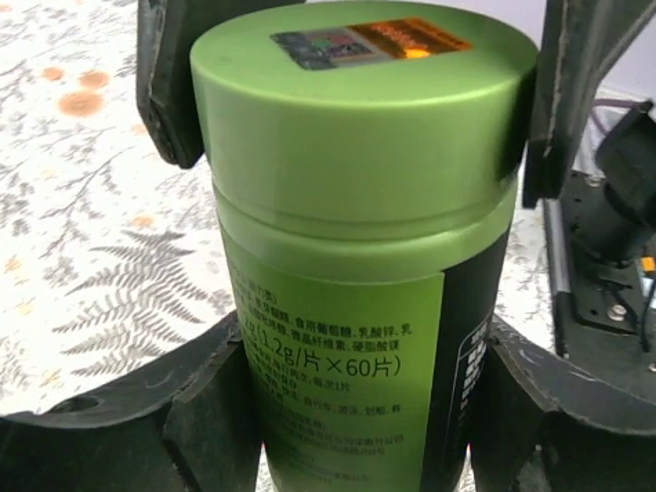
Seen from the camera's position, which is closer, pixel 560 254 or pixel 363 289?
pixel 363 289

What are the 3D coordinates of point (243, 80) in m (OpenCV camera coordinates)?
(-0.010, -0.020, 0.065)

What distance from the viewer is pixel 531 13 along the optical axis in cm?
67.1

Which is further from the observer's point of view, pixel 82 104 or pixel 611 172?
pixel 82 104

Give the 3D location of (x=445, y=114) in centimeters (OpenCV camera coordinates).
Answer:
(1.3, -1.5, 6.0)

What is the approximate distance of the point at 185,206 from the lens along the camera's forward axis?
0.475 metres

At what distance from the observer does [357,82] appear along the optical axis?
0.064 meters

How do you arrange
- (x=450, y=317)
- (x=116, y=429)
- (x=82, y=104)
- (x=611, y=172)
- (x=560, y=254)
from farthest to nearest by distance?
(x=82, y=104), (x=560, y=254), (x=611, y=172), (x=450, y=317), (x=116, y=429)

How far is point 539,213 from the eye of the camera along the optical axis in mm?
536

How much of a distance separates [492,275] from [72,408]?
2.46 inches

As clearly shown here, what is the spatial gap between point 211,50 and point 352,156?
0.029 metres

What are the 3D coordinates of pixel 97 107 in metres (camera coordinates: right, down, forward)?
(-0.222, -0.135, 0.538)

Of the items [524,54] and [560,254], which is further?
[560,254]

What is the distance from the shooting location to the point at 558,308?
458mm

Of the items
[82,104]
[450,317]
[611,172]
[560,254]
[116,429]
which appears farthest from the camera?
[82,104]

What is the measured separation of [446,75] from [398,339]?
3.8cm

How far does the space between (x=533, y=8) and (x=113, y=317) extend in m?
0.611

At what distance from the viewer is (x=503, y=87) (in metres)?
0.063

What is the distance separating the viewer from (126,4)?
0.659m

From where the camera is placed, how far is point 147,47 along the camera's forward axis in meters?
0.092

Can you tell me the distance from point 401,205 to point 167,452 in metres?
0.045

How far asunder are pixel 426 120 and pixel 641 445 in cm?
3.9

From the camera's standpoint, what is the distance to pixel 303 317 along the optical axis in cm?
8.0
